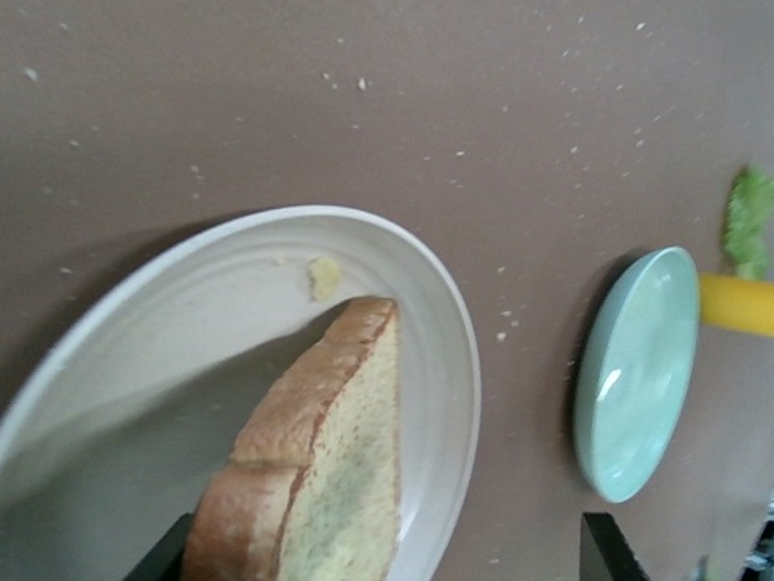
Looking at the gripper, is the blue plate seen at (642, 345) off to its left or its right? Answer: right
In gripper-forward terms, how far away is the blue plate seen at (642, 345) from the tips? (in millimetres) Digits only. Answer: 338
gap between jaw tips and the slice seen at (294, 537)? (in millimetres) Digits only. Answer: 34
